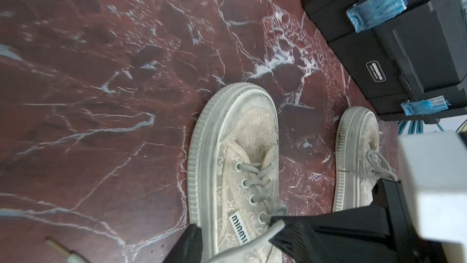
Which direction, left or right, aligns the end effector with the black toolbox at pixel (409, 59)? right
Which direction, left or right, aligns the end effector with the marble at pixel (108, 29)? left
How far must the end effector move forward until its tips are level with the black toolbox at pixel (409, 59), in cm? 31.2
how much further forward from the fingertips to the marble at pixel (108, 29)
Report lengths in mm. 134
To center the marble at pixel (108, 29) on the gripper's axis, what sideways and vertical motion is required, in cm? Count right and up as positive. [-12.5, 7.1]
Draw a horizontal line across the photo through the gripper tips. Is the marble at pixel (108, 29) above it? yes
